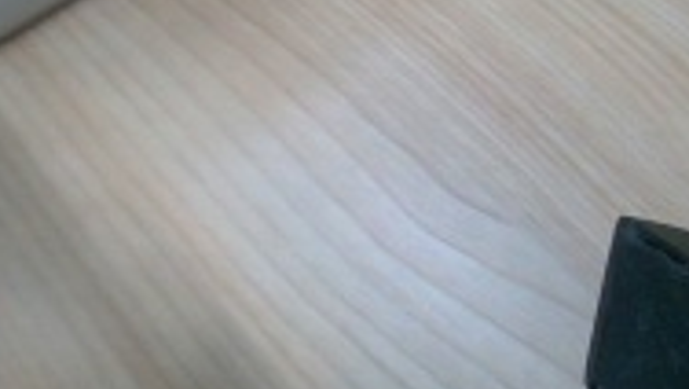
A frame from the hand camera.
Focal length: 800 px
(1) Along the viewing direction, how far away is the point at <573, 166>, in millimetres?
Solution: 170
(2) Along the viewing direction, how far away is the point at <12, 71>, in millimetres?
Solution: 194
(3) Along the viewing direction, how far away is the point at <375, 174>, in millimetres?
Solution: 172
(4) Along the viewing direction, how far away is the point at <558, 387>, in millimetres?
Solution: 145
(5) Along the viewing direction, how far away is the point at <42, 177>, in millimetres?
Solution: 175
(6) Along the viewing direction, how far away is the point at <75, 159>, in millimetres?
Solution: 177
